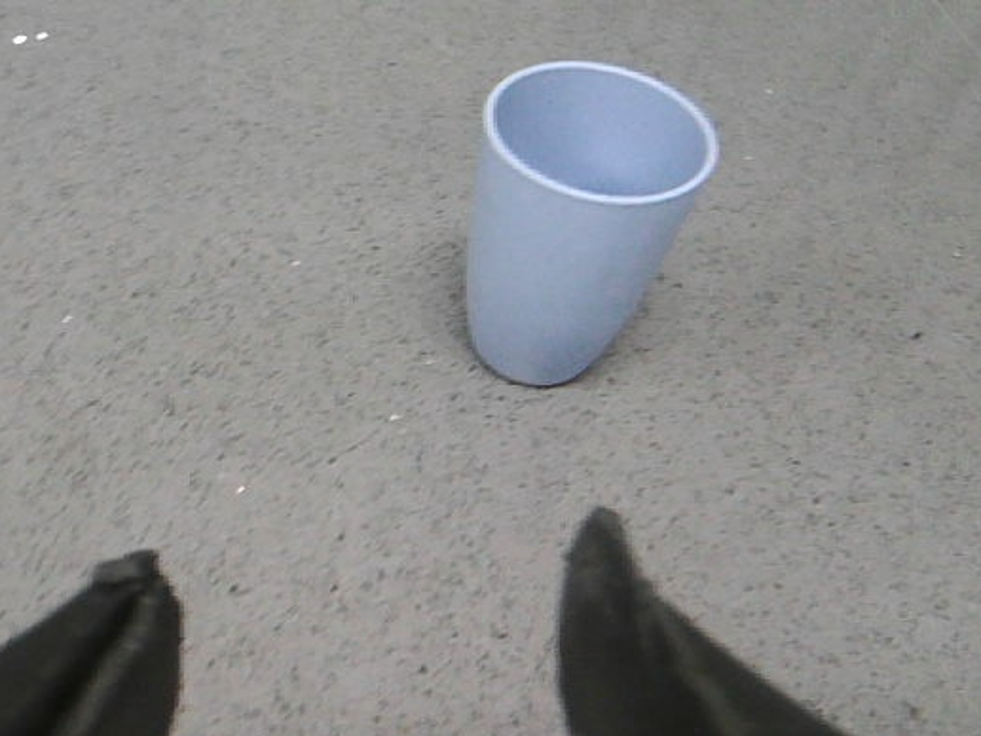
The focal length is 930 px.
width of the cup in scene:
3 inches
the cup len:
5 inches
